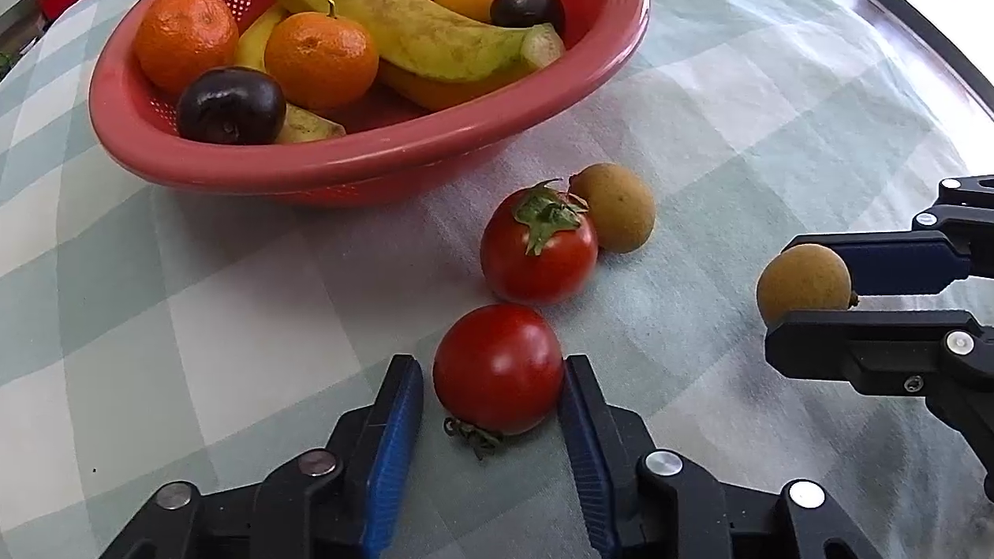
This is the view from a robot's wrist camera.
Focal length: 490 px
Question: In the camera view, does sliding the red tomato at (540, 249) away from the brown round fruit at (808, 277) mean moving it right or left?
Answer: Left.

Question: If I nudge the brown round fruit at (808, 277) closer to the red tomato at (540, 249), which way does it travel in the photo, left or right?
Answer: Left.

